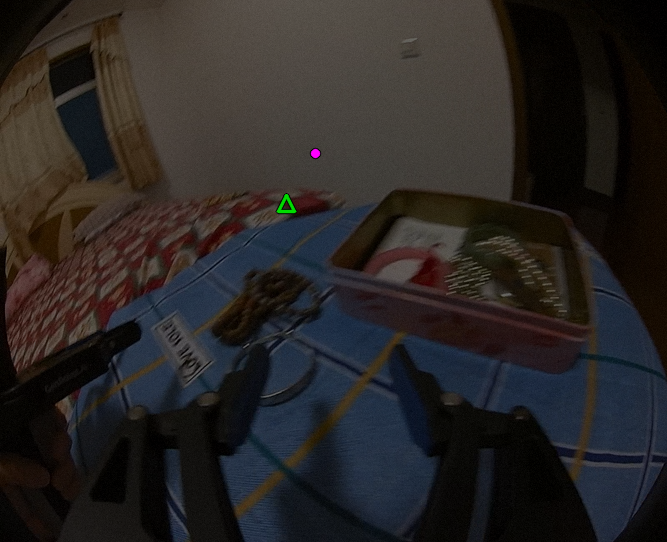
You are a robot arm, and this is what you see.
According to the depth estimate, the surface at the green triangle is 19.4 in from the camera.
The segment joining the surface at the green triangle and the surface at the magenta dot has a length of 41.2 in.
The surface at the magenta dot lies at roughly 53.1 in from the camera.
